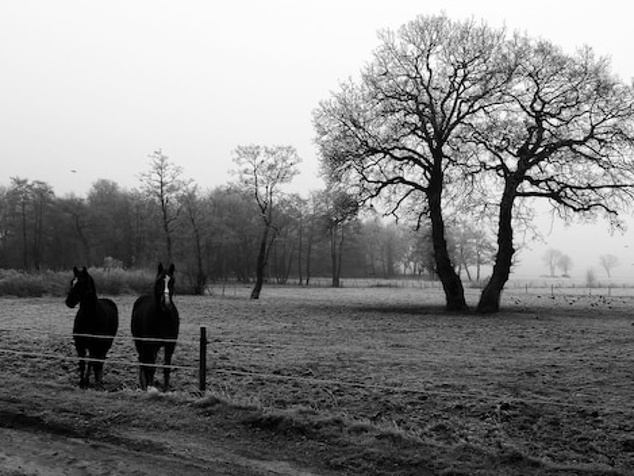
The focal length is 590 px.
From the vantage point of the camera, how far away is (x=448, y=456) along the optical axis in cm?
605

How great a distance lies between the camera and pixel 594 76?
29.9 meters

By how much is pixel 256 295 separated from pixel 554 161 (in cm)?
2695

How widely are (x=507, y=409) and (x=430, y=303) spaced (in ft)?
113

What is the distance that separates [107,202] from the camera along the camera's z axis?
7604 centimetres

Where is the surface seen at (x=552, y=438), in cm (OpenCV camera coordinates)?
(281, 240, 712)

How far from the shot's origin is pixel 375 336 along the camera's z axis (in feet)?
65.4

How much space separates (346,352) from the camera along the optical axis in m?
14.5

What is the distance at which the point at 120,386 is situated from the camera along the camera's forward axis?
34.2ft

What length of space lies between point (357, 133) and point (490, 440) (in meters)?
26.7

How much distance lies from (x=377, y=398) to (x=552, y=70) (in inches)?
1030

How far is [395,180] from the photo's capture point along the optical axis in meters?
32.9

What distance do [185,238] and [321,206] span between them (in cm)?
1623

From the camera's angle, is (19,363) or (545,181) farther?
(545,181)

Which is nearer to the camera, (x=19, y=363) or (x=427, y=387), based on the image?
(x=427, y=387)

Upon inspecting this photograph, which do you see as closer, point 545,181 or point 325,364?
point 325,364

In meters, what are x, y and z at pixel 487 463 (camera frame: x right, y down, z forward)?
(1.68, 2.23, 5.88)

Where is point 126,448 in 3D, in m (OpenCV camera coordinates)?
(-2.08, 2.29, 6.44)

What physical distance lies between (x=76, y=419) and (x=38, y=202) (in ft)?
241

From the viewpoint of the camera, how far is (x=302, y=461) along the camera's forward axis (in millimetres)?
6073

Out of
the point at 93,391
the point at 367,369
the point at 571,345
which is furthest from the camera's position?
the point at 571,345

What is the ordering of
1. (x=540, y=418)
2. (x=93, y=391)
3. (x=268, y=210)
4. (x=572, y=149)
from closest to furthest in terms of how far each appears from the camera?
1. (x=540, y=418)
2. (x=93, y=391)
3. (x=572, y=149)
4. (x=268, y=210)

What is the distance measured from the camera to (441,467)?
19.0 feet
